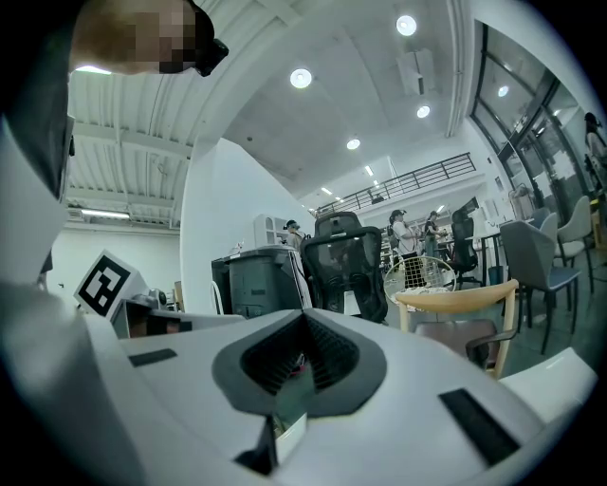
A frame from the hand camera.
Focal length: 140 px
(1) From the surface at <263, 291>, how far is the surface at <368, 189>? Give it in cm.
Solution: around 588.9 centimetres
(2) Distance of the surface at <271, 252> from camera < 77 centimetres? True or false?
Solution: false
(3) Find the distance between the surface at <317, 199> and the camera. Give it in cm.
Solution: around 708.8 centimetres
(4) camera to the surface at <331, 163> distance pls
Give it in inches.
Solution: around 227.8 inches
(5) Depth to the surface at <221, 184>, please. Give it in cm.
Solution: around 233.5 centimetres
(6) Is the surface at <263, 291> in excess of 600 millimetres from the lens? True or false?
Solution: true
